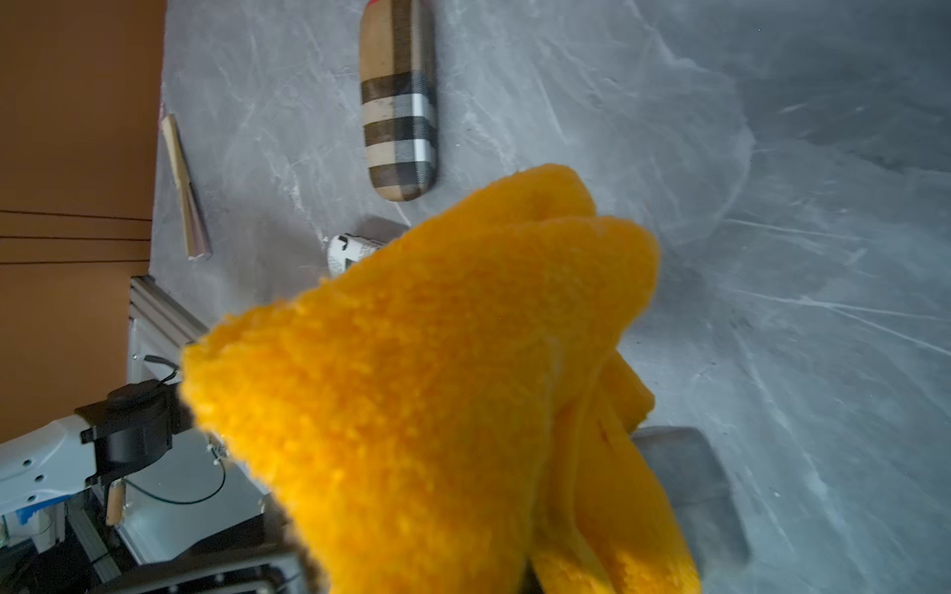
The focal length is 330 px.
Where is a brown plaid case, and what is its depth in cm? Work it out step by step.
Pixel: (397, 63)
Edges: (362, 101), (434, 98)
Size in the image = √((434 − 362)² + (101 − 98)²) = 72 px
True size ≈ 6.2 cm
Distance = focal length × true size / size in the image = 330 × 6.2 / 72 = 28.4 cm
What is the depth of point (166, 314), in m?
0.567
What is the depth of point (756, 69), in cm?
19.9
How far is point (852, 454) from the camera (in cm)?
19.5
